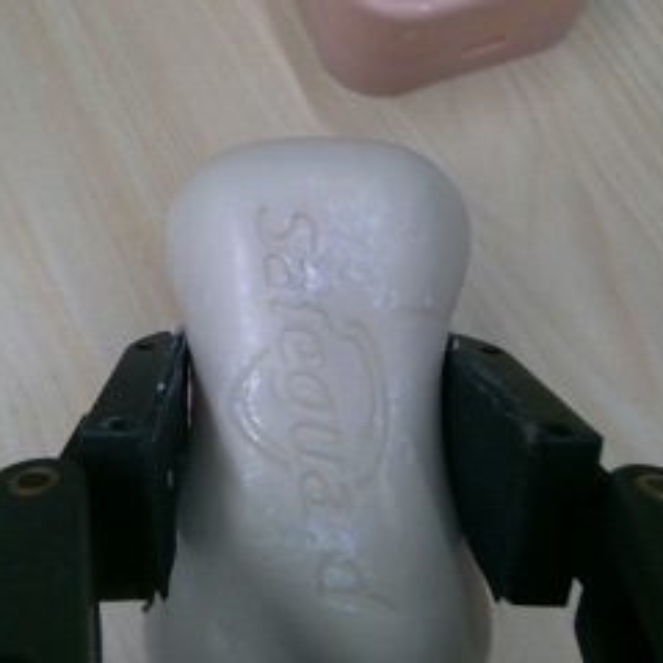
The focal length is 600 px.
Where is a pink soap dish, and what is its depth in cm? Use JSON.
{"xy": [396, 45], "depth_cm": 16.5}
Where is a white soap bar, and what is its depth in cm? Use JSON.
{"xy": [327, 573], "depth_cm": 7.2}
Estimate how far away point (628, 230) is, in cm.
17.9
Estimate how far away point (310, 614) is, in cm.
7.1
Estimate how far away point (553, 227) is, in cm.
17.8
